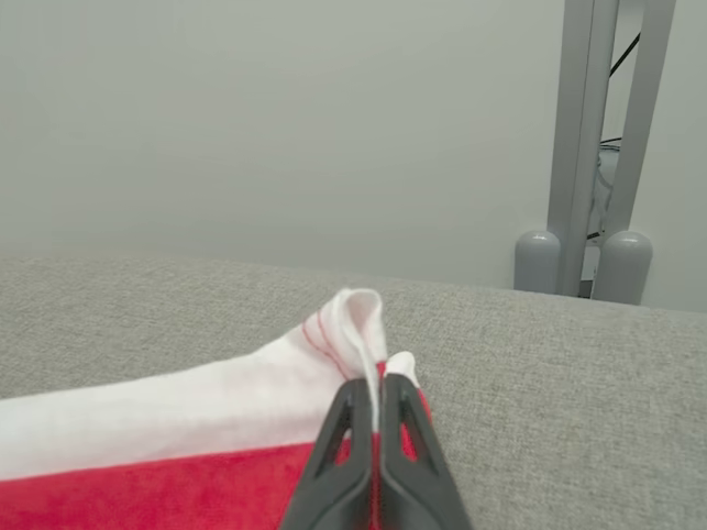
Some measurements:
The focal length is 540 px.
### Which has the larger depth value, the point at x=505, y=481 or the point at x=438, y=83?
the point at x=438, y=83

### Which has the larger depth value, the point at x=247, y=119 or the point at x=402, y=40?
the point at x=247, y=119

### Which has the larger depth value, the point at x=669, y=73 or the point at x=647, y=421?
the point at x=669, y=73

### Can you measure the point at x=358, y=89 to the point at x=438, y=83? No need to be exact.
approximately 3 inches

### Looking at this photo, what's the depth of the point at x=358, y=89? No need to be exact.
approximately 19 inches

